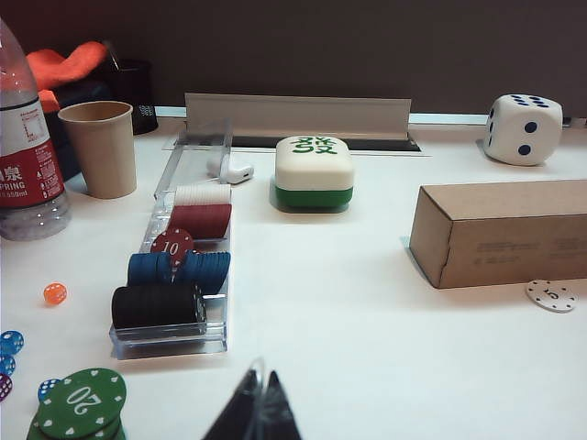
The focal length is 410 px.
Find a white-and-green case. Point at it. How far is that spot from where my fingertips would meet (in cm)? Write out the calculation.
Where the fingertips would meet: pixel (260, 387), depth ≈ 9.5 cm
White-and-green case: pixel (314, 170), depth ≈ 43.6 cm
Ahead = object depth - fingertip depth = 43.6 - 9.5 = 34.1 cm
Right of the fingertips ≈ 2.3 cm
Down from the fingertips ≈ -9.1 cm
Total distance = sqrt(ahead^2 + right^2 + down^2) = sqrt(34.1^2 + 2.3^2 + (-9.1)^2) = 35.4 cm
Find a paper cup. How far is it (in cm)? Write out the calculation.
Location: (99, 148)
Opposite edges: (94, 101), (98, 198)
Apparent size = sqrt((98 - 94)^2 + (198 - 101)^2) = 97 px
Actual size ≈ 11.1 cm
Depth = focal length * actual size / apparent size = 410 * 11.1 / 97 = 46.9 cm
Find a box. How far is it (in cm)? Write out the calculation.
Location: (501, 234)
Opposite edges: (496, 182), (501, 284)
Apparent size = sqrt((501 - 496)^2 + (284 - 182)^2) = 102 px
Actual size ≈ 9.2 cm
Depth = focal length * actual size / apparent size = 410 * 9.2 / 102 = 37.0 cm
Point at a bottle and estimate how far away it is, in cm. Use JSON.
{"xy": [23, 156], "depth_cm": 36.6}
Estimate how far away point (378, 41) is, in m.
0.672
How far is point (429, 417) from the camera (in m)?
0.253
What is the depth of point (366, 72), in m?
0.698
